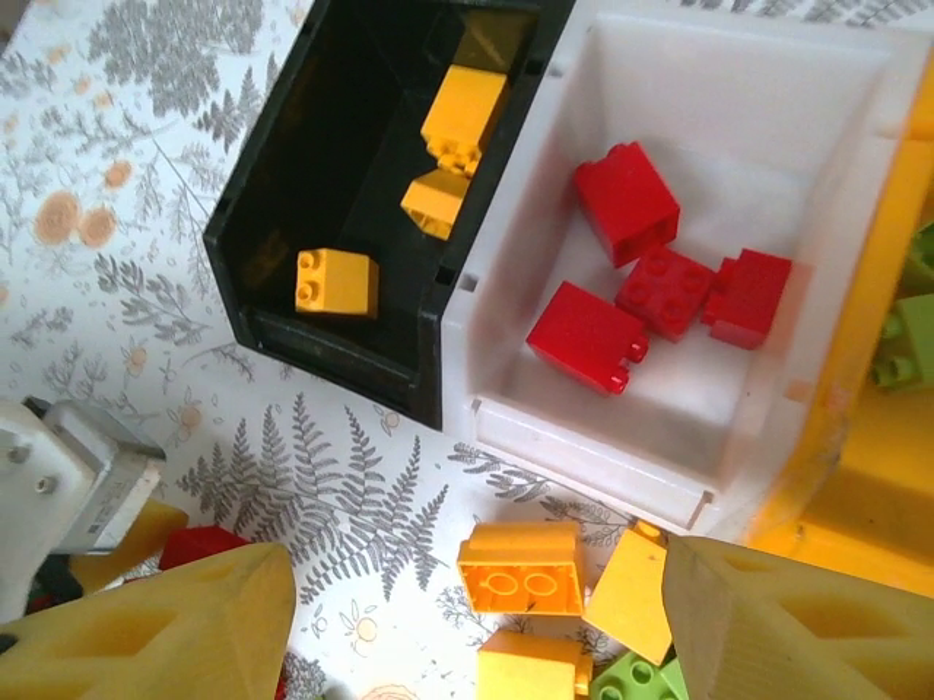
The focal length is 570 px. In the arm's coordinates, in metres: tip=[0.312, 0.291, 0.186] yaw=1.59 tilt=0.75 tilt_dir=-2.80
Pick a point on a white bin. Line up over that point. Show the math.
White bin: at (584, 454)
Where the gripper would land: (581, 528)
Offset right in the image: about 0.005 m
Offset up in the image: about 0.028 m
Image right, in the arm's axes = (cos(yaw), sin(yaw)) = (cos(1.59), sin(1.59)) = (-0.019, 1.000)
Image up, in the arm's axes = (-sin(yaw), cos(yaw)) = (-1.000, -0.019)
Move = offset right * image right + offset up * image up = 0.005 * (-0.019, 1.000) + 0.028 * (-1.000, -0.019) = (-0.028, 0.004) m
Goal = tip + move = (0.312, 0.291) + (-0.028, 0.004) = (0.284, 0.295) m
Length of the move = sqrt((-0.028)^2 + 0.004^2) = 0.028 m
Already lined up (within 0.02 m)? 0.028 >= 0.02, so no
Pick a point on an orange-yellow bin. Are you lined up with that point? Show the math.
Orange-yellow bin: at (876, 483)
Where the gripper would land: (581, 528)
Offset right in the image: about 0.113 m
Offset up in the image: about 0.015 m
Image right, in the arm's axes = (cos(yaw), sin(yaw)) = (cos(1.59), sin(1.59)) = (-0.019, 1.000)
Image up, in the arm's axes = (-sin(yaw), cos(yaw)) = (-1.000, -0.019)
Move = offset right * image right + offset up * image up = 0.113 * (-0.019, 1.000) + 0.015 * (-1.000, -0.019) = (-0.017, 0.113) m
Goal = tip + move = (0.312, 0.291) + (-0.017, 0.113) = (0.295, 0.404) m
Length of the move = sqrt((-0.017)^2 + 0.113^2) = 0.114 m
Lined up (within 0.02 m)? 0.114 >= 0.02, so no
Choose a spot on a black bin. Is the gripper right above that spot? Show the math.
Black bin: at (343, 366)
Where the gripper would land: (581, 528)
Offset right in the image: about -0.101 m
Offset up in the image: about 0.073 m
Image right, in the arm's axes = (cos(yaw), sin(yaw)) = (cos(1.59), sin(1.59)) = (-0.019, 1.000)
Image up, in the arm's axes = (-sin(yaw), cos(yaw)) = (-1.000, -0.019)
Move = offset right * image right + offset up * image up = -0.101 * (-0.019, 1.000) + 0.073 * (-1.000, -0.019) = (-0.071, -0.102) m
Goal = tip + move = (0.312, 0.291) + (-0.071, -0.102) = (0.241, 0.189) m
Length of the move = sqrt((-0.071)^2 + (-0.102)^2) = 0.124 m
Lined up (within 0.02 m)? 0.124 >= 0.02, so no
